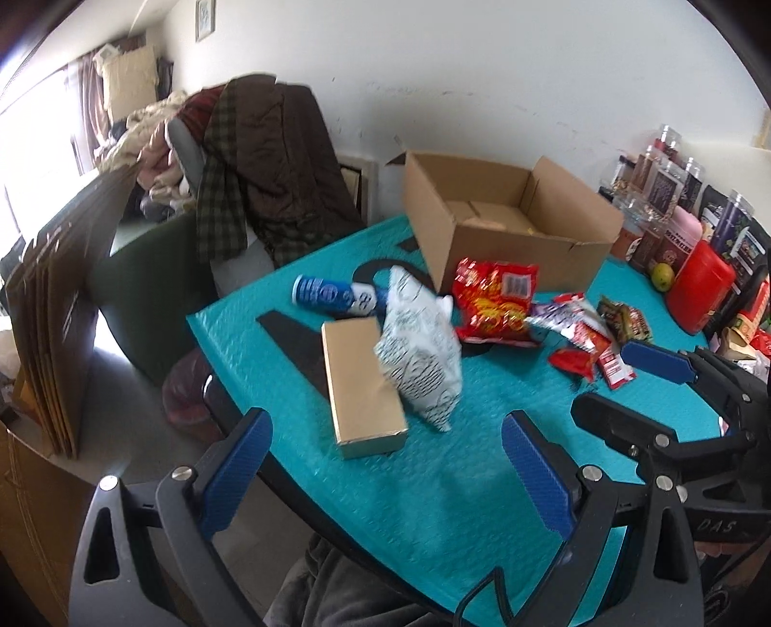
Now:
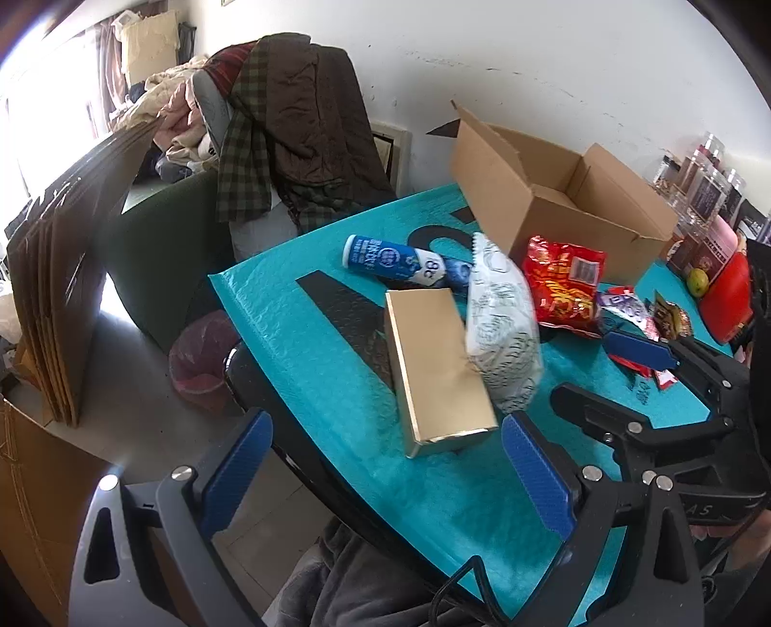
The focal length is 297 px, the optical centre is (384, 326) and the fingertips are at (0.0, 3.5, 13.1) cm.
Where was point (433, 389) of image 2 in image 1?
[356, 400]
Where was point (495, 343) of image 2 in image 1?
[397, 360]
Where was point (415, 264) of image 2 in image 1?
[351, 297]
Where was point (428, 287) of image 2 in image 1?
[363, 316]
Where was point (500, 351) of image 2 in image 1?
[406, 367]
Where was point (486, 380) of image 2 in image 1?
[402, 392]
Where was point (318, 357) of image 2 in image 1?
[272, 381]
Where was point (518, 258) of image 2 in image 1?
[449, 281]
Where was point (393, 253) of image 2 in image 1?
[332, 290]
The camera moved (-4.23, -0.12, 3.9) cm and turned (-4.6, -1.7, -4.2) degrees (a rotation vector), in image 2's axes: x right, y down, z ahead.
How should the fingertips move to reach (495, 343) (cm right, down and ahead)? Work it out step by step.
Match in image 1: (397, 360)
Lens distortion: small
Corrected for the turn = (397, 360) rotated by (4.6, 1.7, 4.2) degrees = (404, 337)
Shift in x = 404 - 495 = -91 px
Pixels from centre = 404 - 384 = 20 px
Depth = (focal length · move right - pixels from centre · move ahead) / shift = (297 · (-4.23) - 20 · 3.9) / (-91) = (-1256.31 - 78) / (-91) = -1334.31 / (-91) = 14.7 cm
Right of the camera ≈ 5.8 cm
Down from the camera ≈ 0.9 cm
From the fingertips = (right, down, depth) - fingertips = (5.8, 0.9, 14.7) - (0.0, 3.5, 13.1) = (5.8, -2.6, 1.6) cm
Between the fingers? no
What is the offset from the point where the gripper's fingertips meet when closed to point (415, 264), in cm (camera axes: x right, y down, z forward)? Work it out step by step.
Match in image 1: (351, 297)
Lens distortion: small
Corrected for the turn = (351, 297) rotated by (4.6, 1.7, 4.2) degrees = (363, 271)
Shift in x = 363 - 415 = -52 px
Pixels from centre = 363 - 384 = -21 px
Depth = (focal length · move right - pixels from centre · move ahead) / shift = (297 · (-4.23) - (-21) · 3.9) / (-52) = (-1256.31 - (-81.9)) / (-52) = -1174.41 / (-52) = 22.6 cm
Right of the camera ≈ 2.4 cm
Down from the camera ≈ -4.9 cm
From the fingertips = (right, down, depth) - fingertips = (2.4, -4.9, 22.6) - (0.0, 3.5, 13.1) = (2.4, -8.4, 9.5) cm
Between the fingers? no
